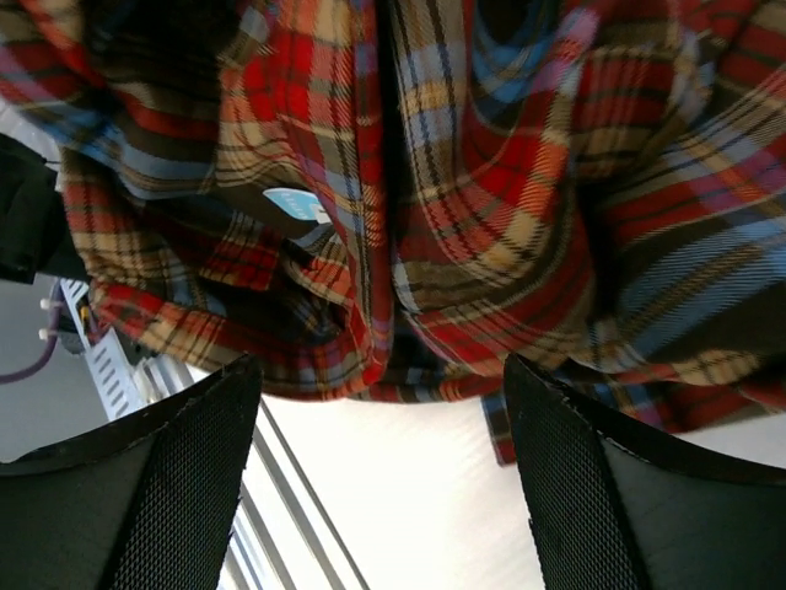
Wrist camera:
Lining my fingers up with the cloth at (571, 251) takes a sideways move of 5.3 centimeters to the right.
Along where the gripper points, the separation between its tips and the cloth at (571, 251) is 1.5 centimeters.
